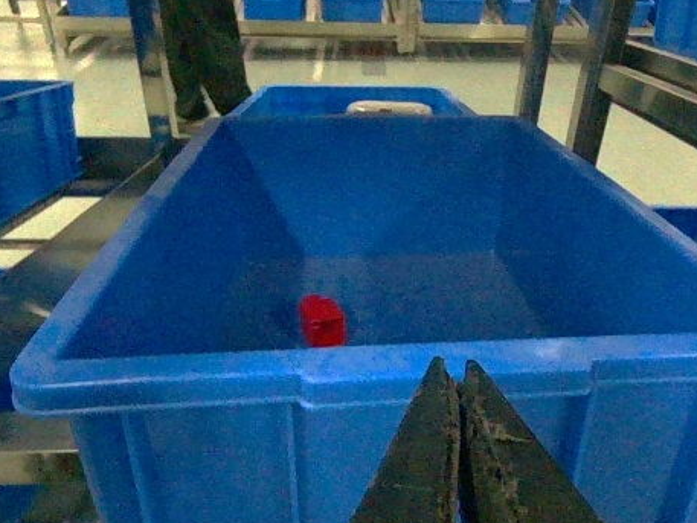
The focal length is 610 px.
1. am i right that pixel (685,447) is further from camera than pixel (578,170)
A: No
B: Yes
A
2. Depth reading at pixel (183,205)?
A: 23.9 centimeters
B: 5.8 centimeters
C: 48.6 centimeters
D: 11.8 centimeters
C
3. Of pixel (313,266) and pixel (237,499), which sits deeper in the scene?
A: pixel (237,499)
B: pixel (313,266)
B
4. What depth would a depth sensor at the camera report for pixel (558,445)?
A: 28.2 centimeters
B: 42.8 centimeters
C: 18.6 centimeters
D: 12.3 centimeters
A
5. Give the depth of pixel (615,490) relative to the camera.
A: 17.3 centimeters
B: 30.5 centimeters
B
